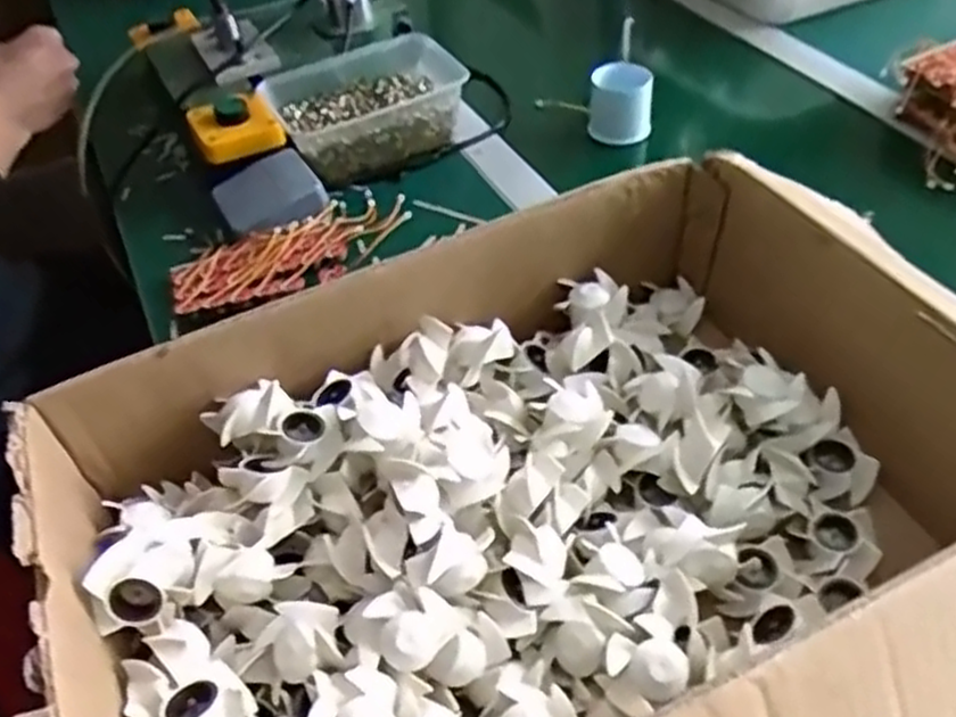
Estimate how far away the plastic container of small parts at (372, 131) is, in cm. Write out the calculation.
Opposite edges: (287, 133), (469, 71)
True size ≈ 17.3 cm
Size in the image = sqrt((469 - 287)^2 + (133 - 71)^2) = 192 px
Focal length ≈ 840 px
Distance from the camera = focal length * true size / size in the image = 840 * 17.3 / 192 = 75.7 cm
